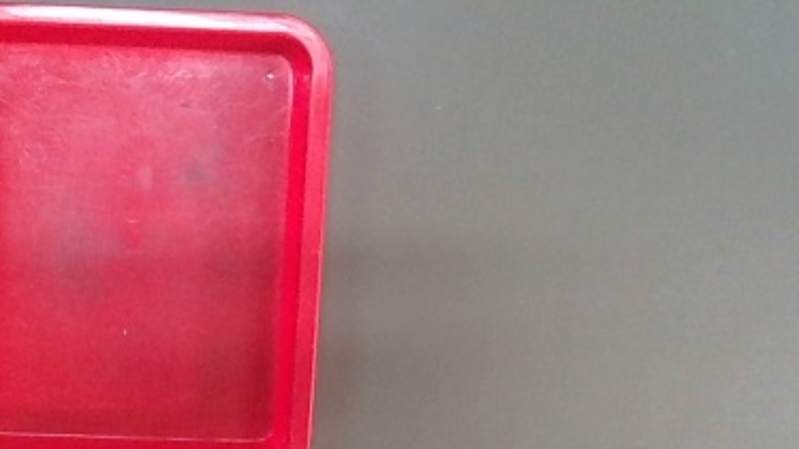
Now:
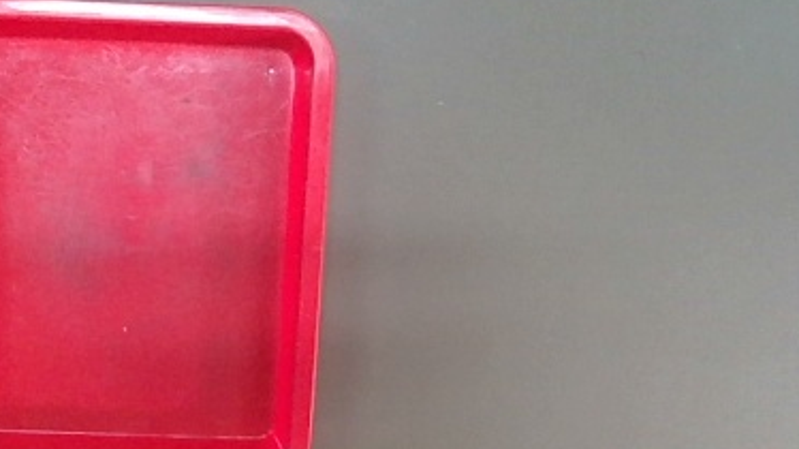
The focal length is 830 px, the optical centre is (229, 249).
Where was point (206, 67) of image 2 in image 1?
[205, 72]
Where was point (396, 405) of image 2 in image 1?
[395, 407]
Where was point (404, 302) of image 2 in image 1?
[403, 304]
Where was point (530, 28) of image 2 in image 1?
[527, 33]
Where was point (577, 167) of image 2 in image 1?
[574, 170]
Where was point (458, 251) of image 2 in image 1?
[456, 253]
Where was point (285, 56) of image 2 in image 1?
[283, 61]
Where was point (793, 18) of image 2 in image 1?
[787, 22]
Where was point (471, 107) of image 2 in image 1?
[468, 111]
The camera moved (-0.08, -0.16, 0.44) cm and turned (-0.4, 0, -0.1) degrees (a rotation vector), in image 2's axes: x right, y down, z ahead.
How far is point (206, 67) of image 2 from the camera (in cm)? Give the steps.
Same point in image 1: (205, 72)
Lens distortion: small
Corrected for the turn = (205, 72) rotated by (0.4, 0, 0.1) degrees = (205, 66)
Shift in x = 205 - 206 = -1 px, too small to triangulate
Depth ≈ 56.3 cm
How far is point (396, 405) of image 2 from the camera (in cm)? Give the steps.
Same point in image 1: (395, 407)
Lens distortion: small
Corrected for the turn = (395, 407) rotated by (0.4, 0, 0.1) degrees = (395, 401)
Shift in y = 401 - 405 = -4 px, too small to triangulate
Depth ≈ 61.6 cm
